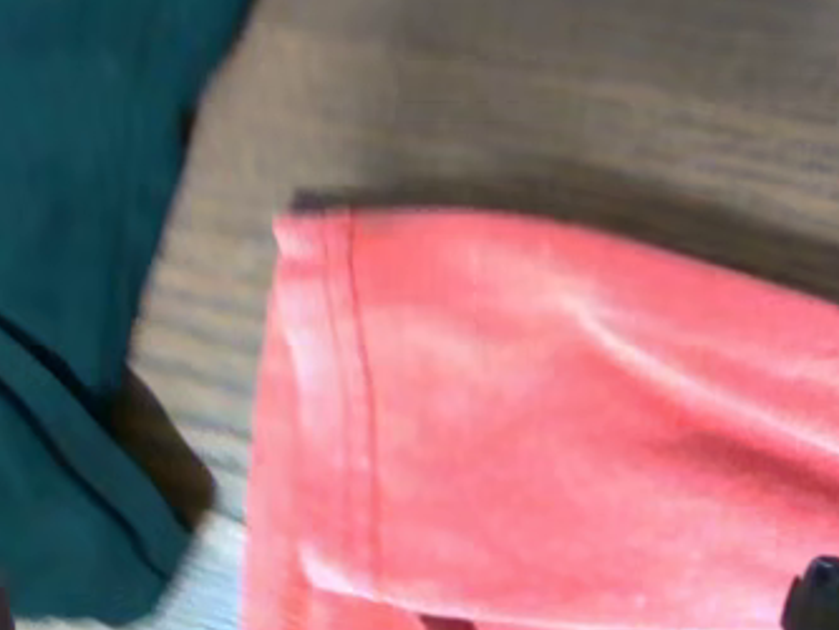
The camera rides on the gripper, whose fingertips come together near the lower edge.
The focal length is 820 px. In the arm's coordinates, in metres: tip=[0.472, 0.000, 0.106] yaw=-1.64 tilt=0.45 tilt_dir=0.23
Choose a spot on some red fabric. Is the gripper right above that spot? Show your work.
Red fabric: at (580, 427)
Going straight down, the gripper lands at: (457, 441)
Offset right in the picture ≈ 0.029 m
Offset up in the picture ≈ 0.004 m
Picture right, in the arm's axes = (cos(yaw), sin(yaw)) = (cos(-1.64), sin(-1.64)) = (-0.069, -0.998)
Picture up, in the arm's axes = (-sin(yaw), cos(yaw)) = (0.998, -0.069)
Move = offset right × picture right + offset up × picture up = 0.029 × (-0.069, -0.998) + 0.004 × (0.998, -0.069) = (0.002, -0.029) m
New position = tip + move = (0.472, 0.000) + (0.002, -0.029) = (0.474, -0.029) m
Length of the move = √(0.002² + (-0.029)²) = 0.029 m
Lined up (within 0.02 m)? 0.029 ≥ 0.02, so no
